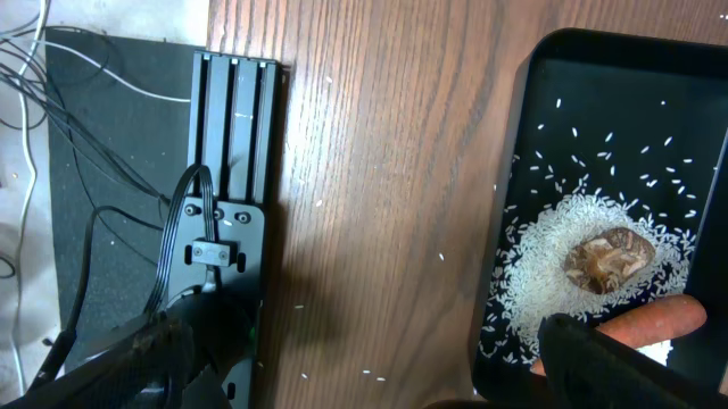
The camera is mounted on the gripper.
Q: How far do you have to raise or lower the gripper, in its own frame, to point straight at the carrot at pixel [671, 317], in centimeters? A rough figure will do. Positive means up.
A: -13
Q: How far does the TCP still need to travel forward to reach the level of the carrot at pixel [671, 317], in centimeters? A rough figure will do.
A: 14
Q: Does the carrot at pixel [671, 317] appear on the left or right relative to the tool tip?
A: right
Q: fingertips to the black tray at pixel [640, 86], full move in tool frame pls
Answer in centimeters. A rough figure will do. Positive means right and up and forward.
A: +20, +3, +21
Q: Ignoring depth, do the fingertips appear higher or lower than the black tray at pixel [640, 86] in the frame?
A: lower
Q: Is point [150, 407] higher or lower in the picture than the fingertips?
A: lower
